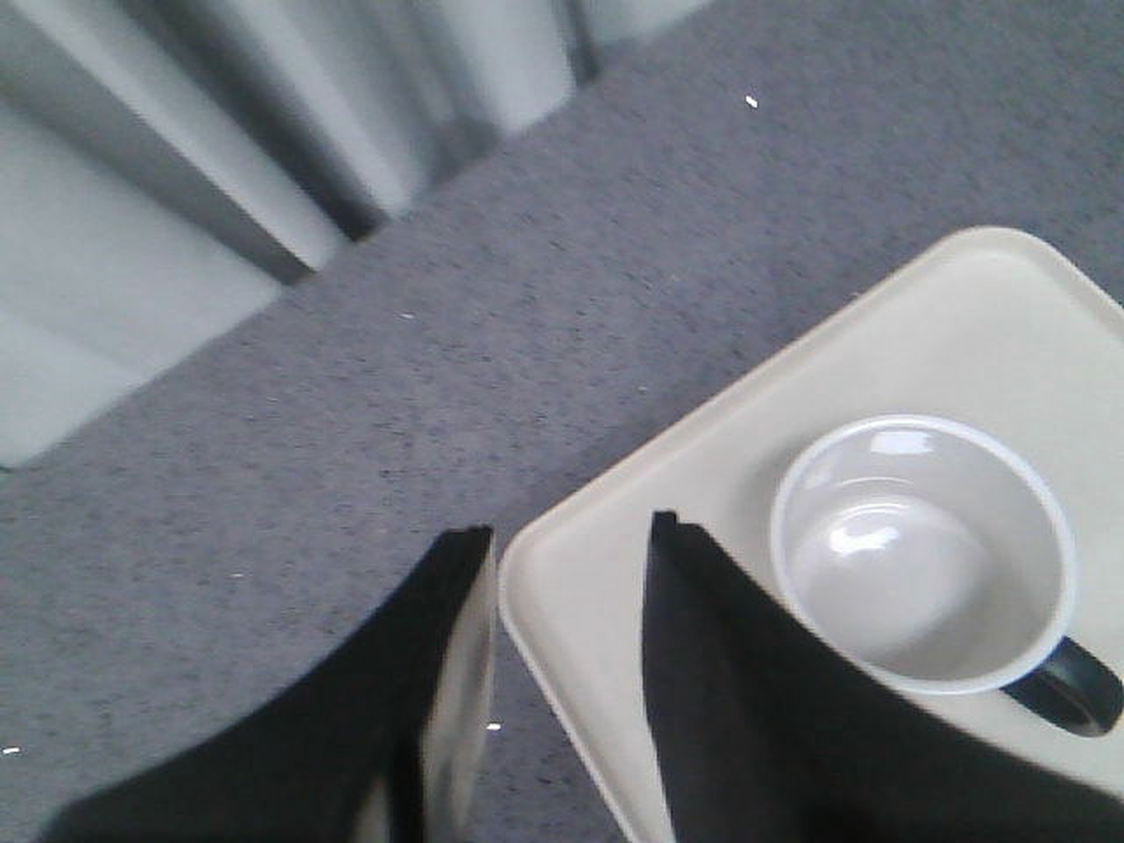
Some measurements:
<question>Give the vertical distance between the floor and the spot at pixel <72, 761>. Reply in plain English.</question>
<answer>Relative to the floor, the height of the spot at pixel <72, 761> is 0 millimeters.</answer>
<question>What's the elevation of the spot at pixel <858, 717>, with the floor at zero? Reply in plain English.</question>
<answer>Relative to the floor, the height of the spot at pixel <858, 717> is 308 millimeters.</answer>
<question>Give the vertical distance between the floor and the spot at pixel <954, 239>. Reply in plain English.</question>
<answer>Relative to the floor, the height of the spot at pixel <954, 239> is 15 millimeters.</answer>
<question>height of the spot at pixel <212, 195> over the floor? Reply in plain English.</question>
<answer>Relative to the floor, the height of the spot at pixel <212, 195> is 72 millimeters.</answer>
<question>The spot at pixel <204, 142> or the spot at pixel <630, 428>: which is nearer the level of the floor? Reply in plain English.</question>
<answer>Of the spot at pixel <204, 142> and the spot at pixel <630, 428>, the spot at pixel <630, 428> is lower.</answer>
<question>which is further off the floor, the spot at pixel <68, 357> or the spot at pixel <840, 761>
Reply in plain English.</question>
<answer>Of the spot at pixel <68, 357> and the spot at pixel <840, 761>, the spot at pixel <840, 761> is higher.</answer>
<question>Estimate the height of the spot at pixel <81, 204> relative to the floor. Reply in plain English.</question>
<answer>Measured up from the floor, the spot at pixel <81, 204> is at 117 millimeters.</answer>
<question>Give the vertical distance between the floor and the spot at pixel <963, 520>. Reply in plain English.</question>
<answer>Relative to the floor, the height of the spot at pixel <963, 520> is 20 millimeters.</answer>
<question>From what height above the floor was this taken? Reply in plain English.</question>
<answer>The camera is 388 millimeters above the floor.</answer>
